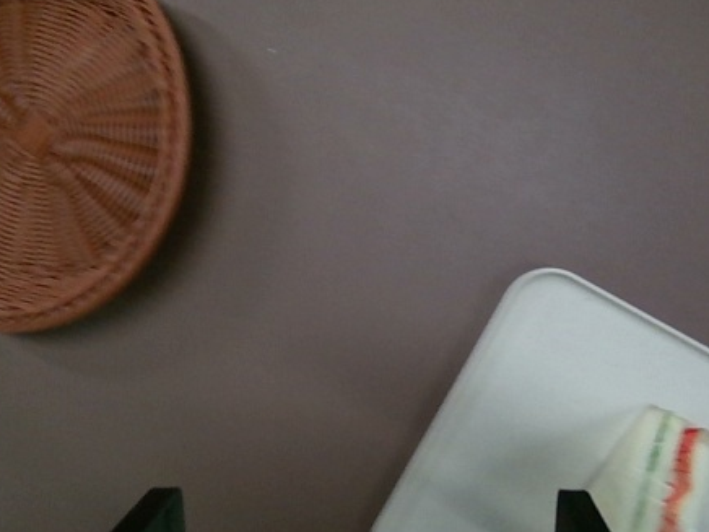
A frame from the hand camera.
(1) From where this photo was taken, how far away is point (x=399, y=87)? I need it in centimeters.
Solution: approx. 46.5 cm
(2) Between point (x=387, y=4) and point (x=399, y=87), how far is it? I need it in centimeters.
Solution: approx. 6.1 cm
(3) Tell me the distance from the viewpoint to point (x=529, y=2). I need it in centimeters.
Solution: approx. 44.1 cm
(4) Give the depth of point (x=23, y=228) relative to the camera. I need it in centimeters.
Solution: approx. 52.5 cm
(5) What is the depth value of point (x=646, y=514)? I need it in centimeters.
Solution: approx. 42.0 cm
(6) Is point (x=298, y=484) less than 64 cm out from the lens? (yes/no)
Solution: yes
